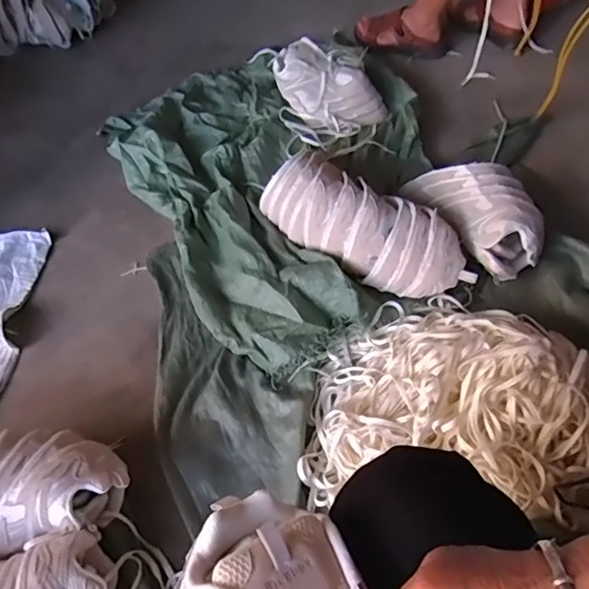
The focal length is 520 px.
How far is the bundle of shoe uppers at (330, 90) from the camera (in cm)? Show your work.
Endpoints: (297, 40), (352, 131)
Physical size ≈ 25.8 cm
Size in the image = √((352 - 297)² + (131 - 40)²) = 106 px
Distance = focal length · physical size / size in the image = 520 · 25.8 / 106 = 126.6 cm
